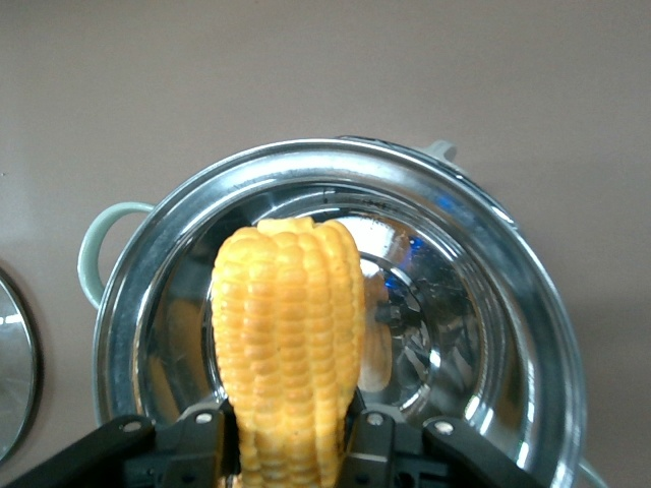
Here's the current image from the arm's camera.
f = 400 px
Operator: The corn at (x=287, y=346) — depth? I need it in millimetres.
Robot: approx. 110 millimetres
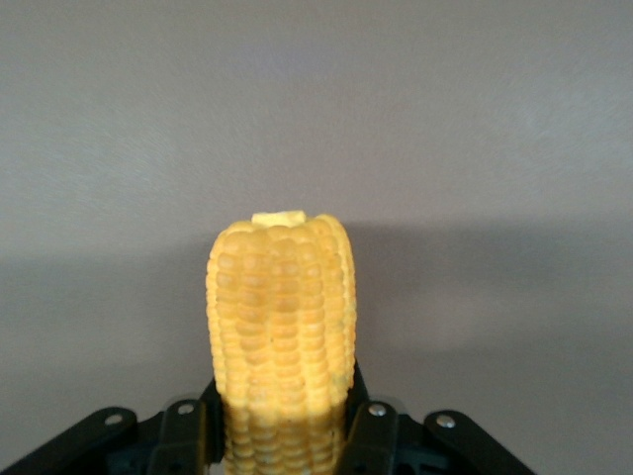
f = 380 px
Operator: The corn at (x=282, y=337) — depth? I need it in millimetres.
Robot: approx. 110 millimetres
